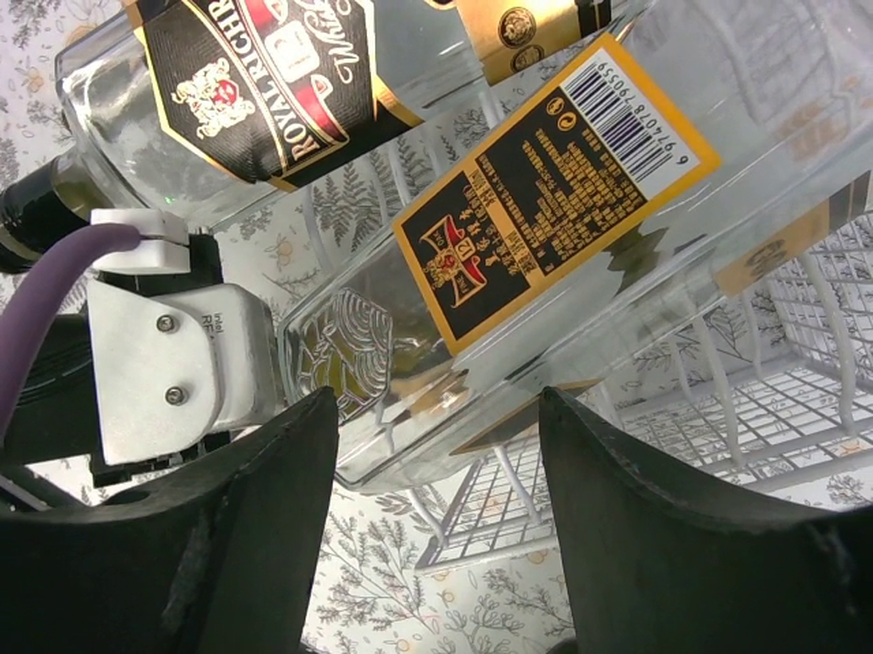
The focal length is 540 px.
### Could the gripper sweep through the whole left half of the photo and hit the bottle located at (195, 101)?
Yes.

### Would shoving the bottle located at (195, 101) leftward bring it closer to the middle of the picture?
No.

